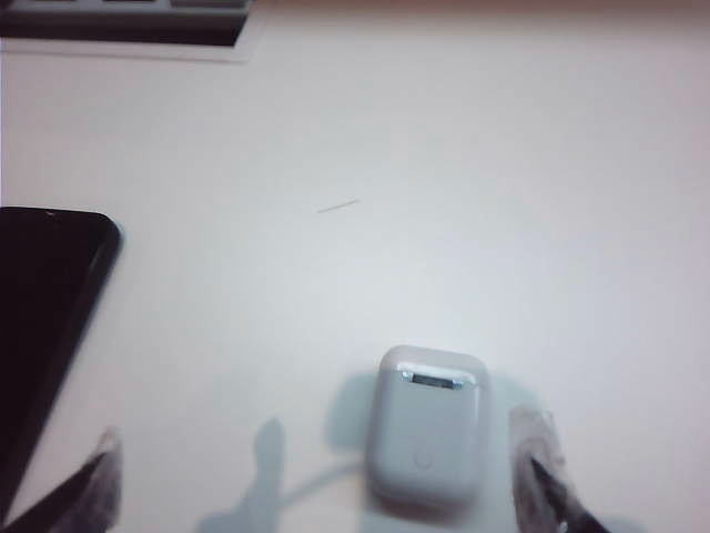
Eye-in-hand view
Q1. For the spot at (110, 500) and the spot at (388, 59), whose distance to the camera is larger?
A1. Farther: the spot at (388, 59)

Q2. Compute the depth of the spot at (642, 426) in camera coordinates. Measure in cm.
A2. Approximately 19.4 cm.

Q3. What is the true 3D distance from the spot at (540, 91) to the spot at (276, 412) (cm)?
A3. Just about 22.3 cm.

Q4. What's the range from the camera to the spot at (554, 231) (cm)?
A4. The camera is 24.0 cm from the spot at (554, 231).

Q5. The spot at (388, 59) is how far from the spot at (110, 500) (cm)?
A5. I'd say 28.6 cm.

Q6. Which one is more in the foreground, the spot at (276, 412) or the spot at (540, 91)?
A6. That's the spot at (276, 412).

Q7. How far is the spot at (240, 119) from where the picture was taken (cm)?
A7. Its depth is about 29.9 cm.

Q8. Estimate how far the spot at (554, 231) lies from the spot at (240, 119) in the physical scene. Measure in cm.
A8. ~18.7 cm

